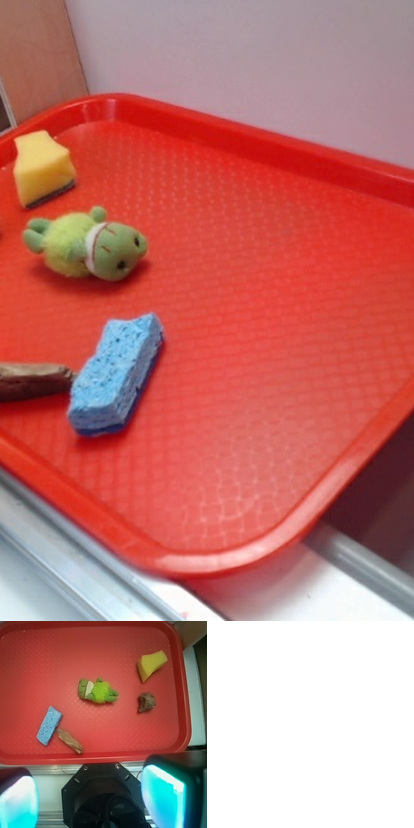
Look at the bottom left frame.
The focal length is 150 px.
Q1. Can you tell whether the sponge at x=151, y=665 is broader than 72 millimetres? (yes/no)
A1. No

Q2. How long is the sponge at x=151, y=665, measured along its longest visible side?
A2. Estimated 62 millimetres.

